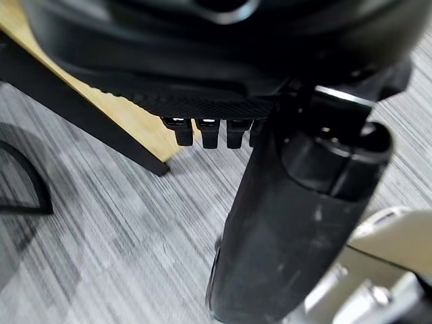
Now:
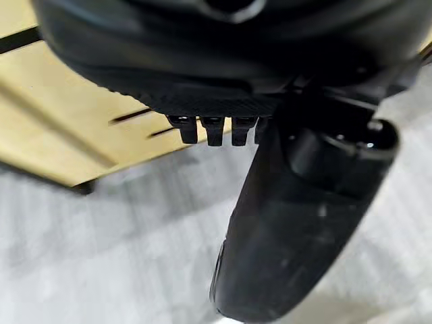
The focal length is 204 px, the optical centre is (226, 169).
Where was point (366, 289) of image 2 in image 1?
[417, 174]
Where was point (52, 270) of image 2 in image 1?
[146, 263]
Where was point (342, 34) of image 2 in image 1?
on the gripper
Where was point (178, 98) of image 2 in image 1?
on the gripper
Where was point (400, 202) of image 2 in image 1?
[419, 97]
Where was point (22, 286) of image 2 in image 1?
[123, 289]
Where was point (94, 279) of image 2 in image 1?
[190, 254]
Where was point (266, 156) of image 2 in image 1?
on the gripper
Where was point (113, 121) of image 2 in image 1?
hidden
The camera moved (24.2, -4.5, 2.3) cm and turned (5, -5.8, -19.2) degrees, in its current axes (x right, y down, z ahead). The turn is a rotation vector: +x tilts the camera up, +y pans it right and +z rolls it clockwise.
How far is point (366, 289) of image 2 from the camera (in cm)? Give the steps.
Match in image 1: (417, 174)
Lens distortion: small
With the camera's turn undone = (417, 174) rotated by (-5, 5.8, 19.2) degrees = (447, 268)
Parallax in x = 447 - 366 = 81 px
Pixels from centre = 447 - 226 = 221 px
Depth = (focal length · move right - pixels from centre · move ahead) / parallax = (204 · 24.2 - 221 · 2.3) / 81 = (4936.8 - 508.3) / 81 = 4428.5 / 81 = 54.7 cm
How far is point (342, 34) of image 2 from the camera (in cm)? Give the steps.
Match in image 1: it moves with the camera, so can't triangulate
Depth ≈ 4.1 cm
